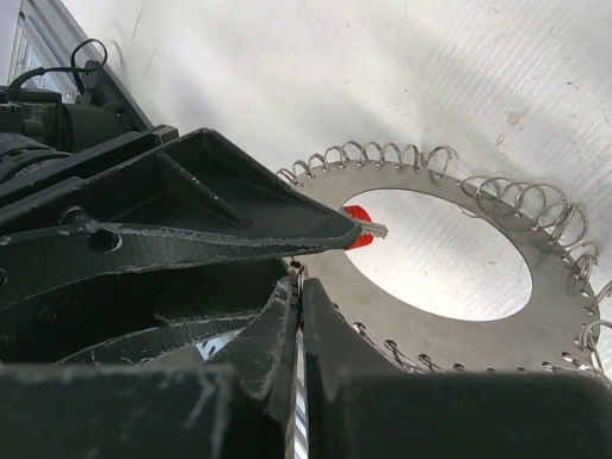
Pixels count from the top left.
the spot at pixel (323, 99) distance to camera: 314 millimetres.
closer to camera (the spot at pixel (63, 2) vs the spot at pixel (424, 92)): The spot at pixel (424, 92).
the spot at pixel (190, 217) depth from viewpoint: 161 millimetres.
